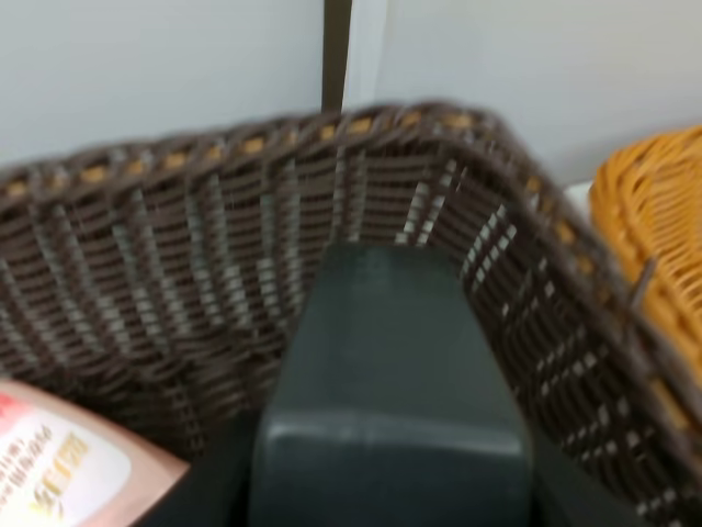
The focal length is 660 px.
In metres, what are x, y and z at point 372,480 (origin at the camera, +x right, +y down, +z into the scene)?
(0.002, 0.025, 0.080)

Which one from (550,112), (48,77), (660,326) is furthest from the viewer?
(550,112)

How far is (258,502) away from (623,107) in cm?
31.5

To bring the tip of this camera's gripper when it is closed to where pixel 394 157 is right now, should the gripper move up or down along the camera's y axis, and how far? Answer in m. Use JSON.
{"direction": "up", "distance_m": 0.069}

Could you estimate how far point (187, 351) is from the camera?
275 mm

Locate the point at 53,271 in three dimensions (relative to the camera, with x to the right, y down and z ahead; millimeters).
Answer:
(-105, 2, 232)

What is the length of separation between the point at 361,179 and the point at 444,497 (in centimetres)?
17.3

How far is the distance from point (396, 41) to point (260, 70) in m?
0.055

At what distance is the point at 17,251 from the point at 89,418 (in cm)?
6.5

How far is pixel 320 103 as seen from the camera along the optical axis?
0.288m

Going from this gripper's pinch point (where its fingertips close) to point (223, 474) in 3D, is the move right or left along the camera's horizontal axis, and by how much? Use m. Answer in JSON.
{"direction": "left", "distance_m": 0.022}

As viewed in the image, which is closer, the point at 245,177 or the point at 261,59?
the point at 245,177

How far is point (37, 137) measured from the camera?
0.863 ft

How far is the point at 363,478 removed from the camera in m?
0.080

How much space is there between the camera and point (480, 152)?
0.225 m

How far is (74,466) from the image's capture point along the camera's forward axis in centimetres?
22.7

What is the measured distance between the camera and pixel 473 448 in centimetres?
8.0

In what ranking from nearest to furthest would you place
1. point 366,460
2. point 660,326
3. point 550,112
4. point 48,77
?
point 366,460 < point 660,326 < point 48,77 < point 550,112

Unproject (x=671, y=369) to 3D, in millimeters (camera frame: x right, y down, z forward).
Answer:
(87, 28, 186)

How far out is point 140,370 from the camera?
272mm

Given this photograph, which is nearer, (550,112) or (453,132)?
(453,132)

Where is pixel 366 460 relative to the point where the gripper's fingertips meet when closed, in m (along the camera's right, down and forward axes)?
(-0.002, -0.007, -0.044)

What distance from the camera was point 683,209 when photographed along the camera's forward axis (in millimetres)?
302

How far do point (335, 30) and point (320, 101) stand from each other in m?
0.042

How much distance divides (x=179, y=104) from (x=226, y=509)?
0.698 feet

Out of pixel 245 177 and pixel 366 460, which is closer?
pixel 366 460

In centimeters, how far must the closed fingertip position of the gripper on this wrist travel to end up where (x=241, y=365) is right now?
16.5
